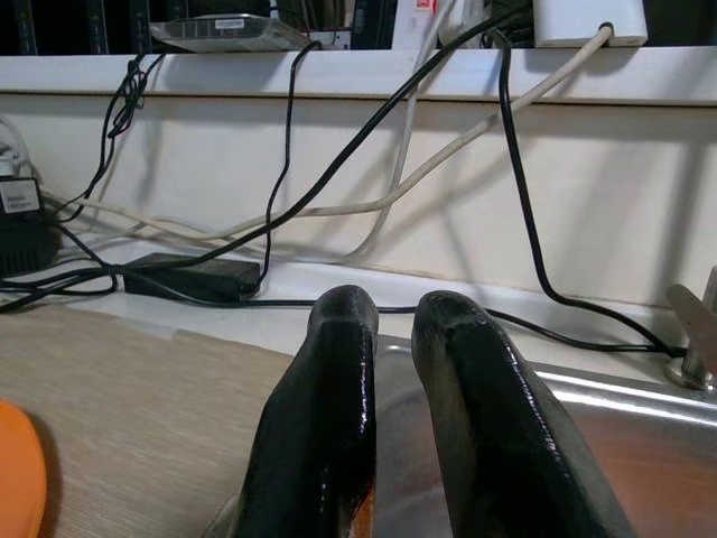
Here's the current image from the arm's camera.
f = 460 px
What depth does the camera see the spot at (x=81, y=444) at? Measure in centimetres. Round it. About 25 cm.
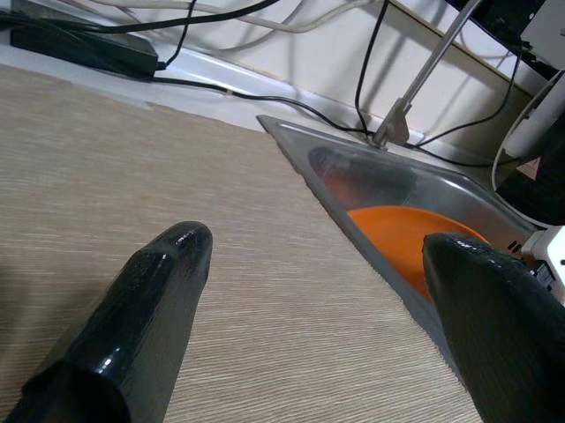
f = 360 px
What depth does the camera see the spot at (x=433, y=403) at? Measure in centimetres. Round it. About 20 cm.
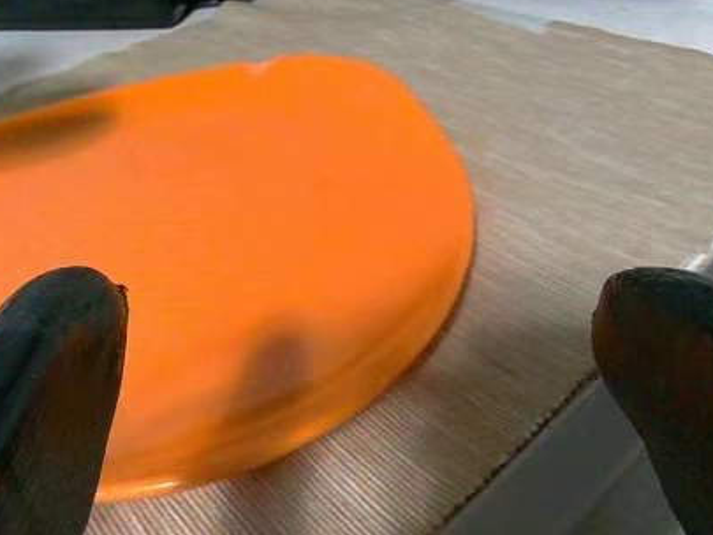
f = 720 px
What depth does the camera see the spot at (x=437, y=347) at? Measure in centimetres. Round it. About 19 cm.
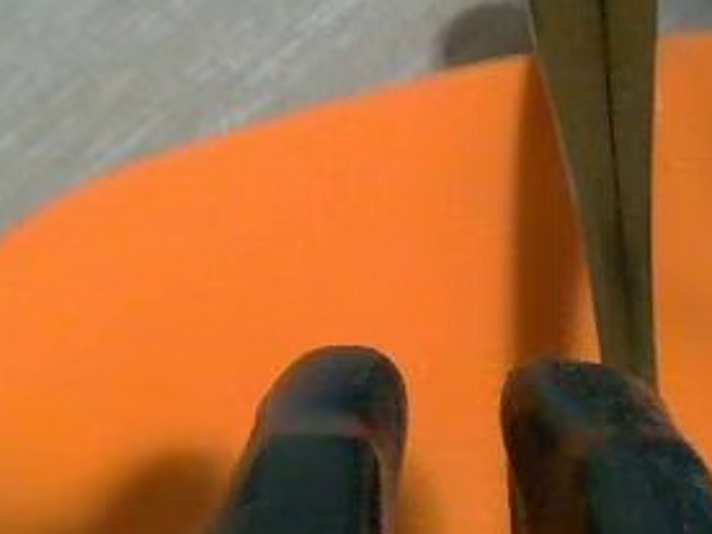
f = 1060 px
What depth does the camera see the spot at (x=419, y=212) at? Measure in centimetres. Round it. About 15 cm.
